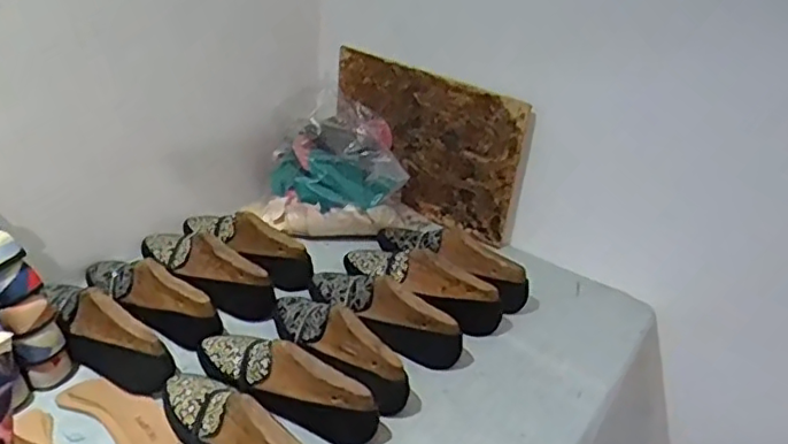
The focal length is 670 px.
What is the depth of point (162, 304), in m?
0.858
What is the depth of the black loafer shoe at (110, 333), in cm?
83.1
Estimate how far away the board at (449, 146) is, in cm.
114.2
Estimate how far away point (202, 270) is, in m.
0.924
